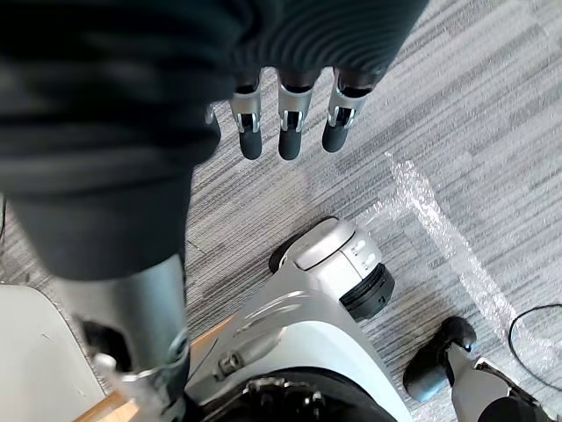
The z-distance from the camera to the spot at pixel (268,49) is 6.5 centimetres.
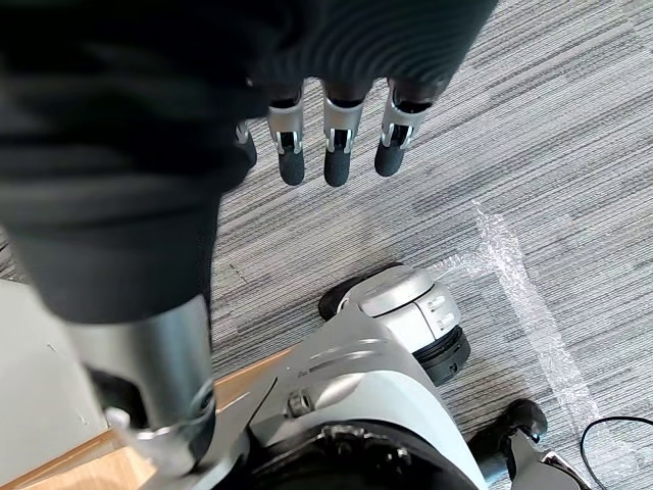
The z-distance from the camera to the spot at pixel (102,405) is 6.8 centimetres.
